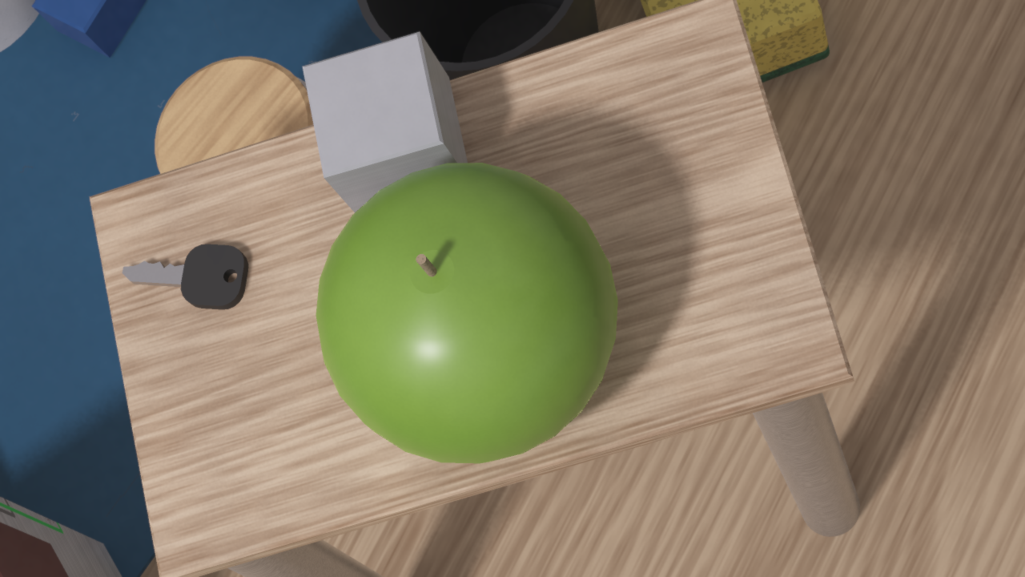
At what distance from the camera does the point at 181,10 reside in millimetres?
871

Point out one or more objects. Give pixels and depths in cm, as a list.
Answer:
- key [199, 276]: 60.5 cm

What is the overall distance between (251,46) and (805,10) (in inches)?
9.04

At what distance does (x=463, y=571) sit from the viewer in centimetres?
77.9

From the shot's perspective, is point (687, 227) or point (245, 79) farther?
point (245, 79)

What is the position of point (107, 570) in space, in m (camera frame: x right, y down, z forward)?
(-0.150, 0.104, 0.791)

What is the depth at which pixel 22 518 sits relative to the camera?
73.4cm

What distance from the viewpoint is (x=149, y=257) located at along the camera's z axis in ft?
2.016

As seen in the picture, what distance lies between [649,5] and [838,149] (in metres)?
0.089

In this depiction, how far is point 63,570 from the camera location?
0.740 m

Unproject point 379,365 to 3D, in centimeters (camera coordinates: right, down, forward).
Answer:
(-3.2, 1.9, 52.0)

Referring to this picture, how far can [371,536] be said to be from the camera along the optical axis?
2.593 feet

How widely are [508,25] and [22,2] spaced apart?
203 mm

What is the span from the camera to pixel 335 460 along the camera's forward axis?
1.915 feet

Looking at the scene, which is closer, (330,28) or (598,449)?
(598,449)

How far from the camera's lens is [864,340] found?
0.771 m

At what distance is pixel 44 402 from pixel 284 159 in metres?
0.261

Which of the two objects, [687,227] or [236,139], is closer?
[687,227]
